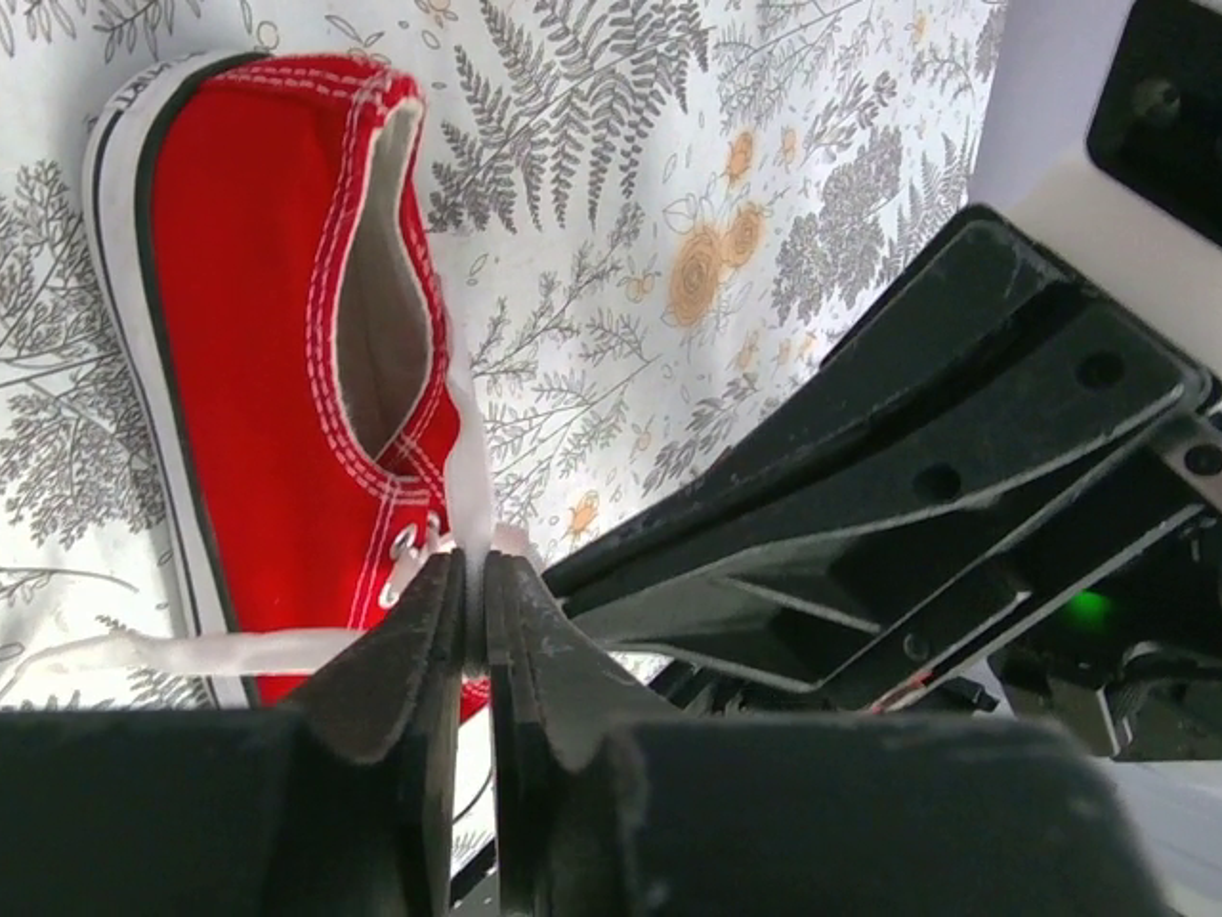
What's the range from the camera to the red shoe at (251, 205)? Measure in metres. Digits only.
0.153
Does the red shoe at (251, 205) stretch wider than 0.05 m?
Yep
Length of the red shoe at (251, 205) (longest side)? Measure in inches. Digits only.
5.0
